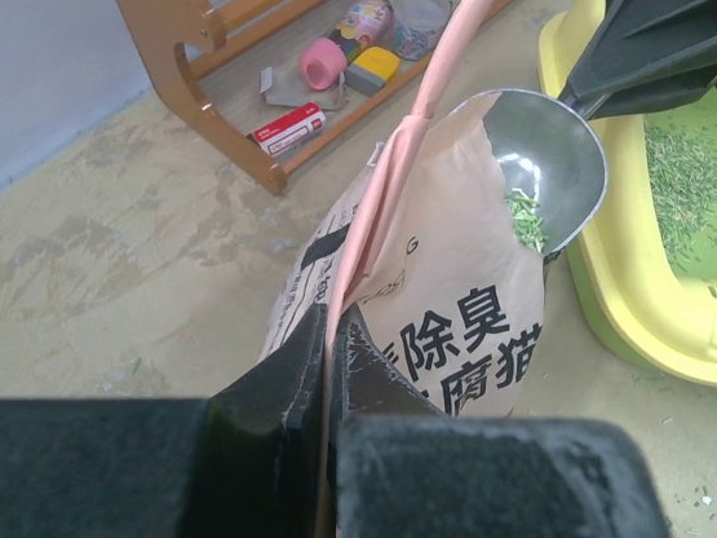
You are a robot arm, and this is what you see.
Is the litter box located at (687, 317) neither left of the centre nor in the exact middle of the photo?
yes
Which half of the picture (right or left) would you mask so that the part of the litter box located at (687, 317) disappears?
right
